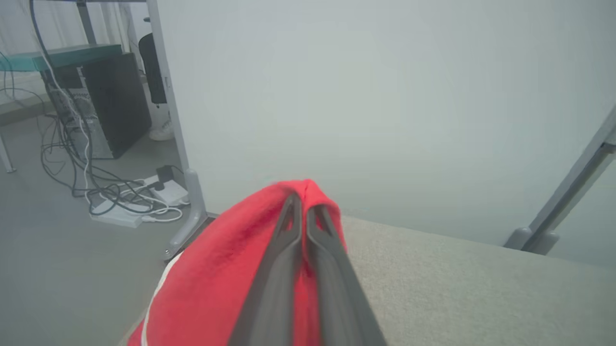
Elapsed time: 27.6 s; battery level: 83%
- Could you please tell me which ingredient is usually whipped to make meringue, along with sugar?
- Egg whites
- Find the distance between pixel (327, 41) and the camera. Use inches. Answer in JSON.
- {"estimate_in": 18.9}
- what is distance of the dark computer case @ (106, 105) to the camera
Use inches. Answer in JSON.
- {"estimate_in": 43.9}
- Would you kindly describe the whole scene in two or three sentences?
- In the foreground, the grey fingers of a gripper are pinching some bright red fabric above a pale, speckled surface. A large white panel stands behind it. To the left is a grey floor with a dark computer case under a teal-topped surface and a tangle of black and white cables.
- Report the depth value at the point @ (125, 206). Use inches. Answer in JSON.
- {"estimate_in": 36.3}
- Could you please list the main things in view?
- Red cloth, gripper fingers, white panel, computer case, cables
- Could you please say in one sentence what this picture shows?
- A gripper is holding up a piece of red cloth in front of a plain white panel, with tangled cables on the floor to the left.
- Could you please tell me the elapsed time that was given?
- The elapsed time given is 27.6 s.
